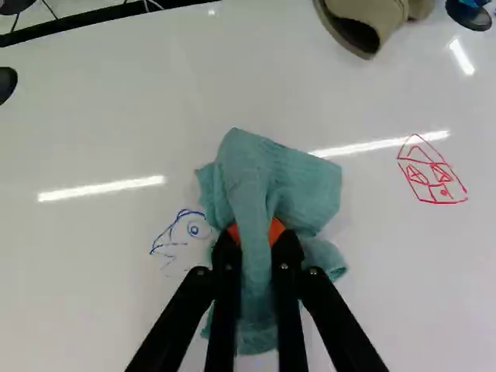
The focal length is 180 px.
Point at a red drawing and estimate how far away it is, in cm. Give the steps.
Pixel: (435, 184)
Endpoints: (405, 142), (448, 203)
Size in pixels = √((448 − 405)² + (203 − 142)²) = 75 px
True size ≈ 9.2 cm
Depth = focal length × true size ÷ size in pixels = 180 × 9.2 ÷ 75 = 22.1 cm
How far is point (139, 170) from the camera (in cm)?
23.5
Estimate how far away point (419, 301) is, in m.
0.197
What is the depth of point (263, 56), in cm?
28.1
